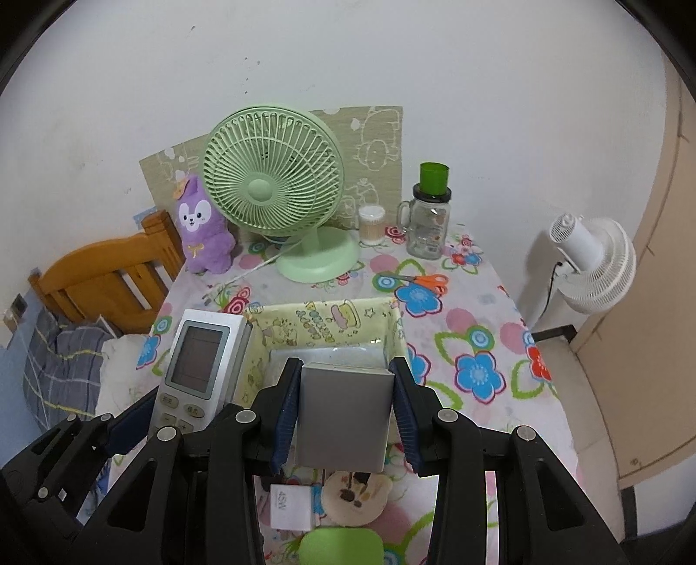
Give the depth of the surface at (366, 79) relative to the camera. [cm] 38.1 cm
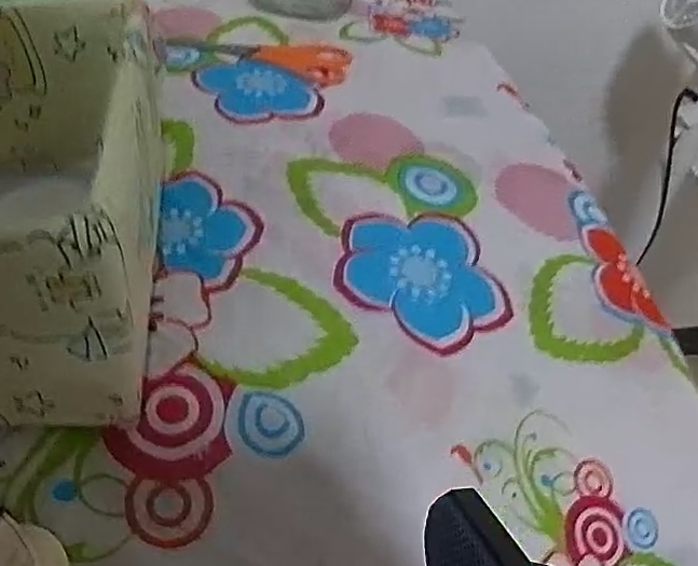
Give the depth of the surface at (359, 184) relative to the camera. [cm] 33.7 cm
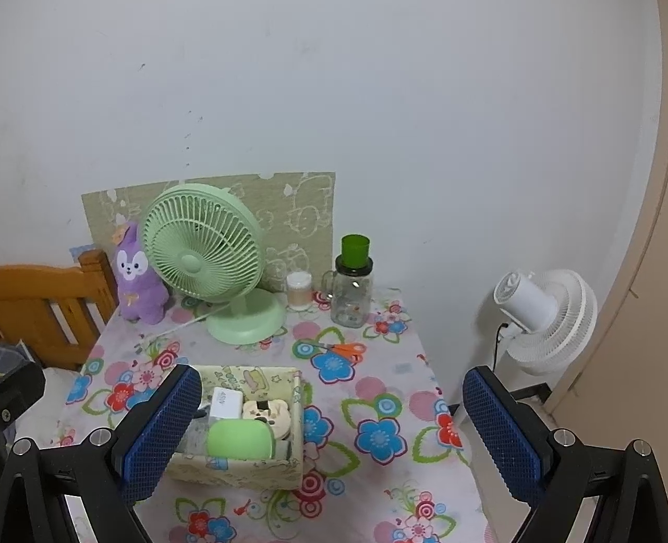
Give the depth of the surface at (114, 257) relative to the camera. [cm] 66.6 cm
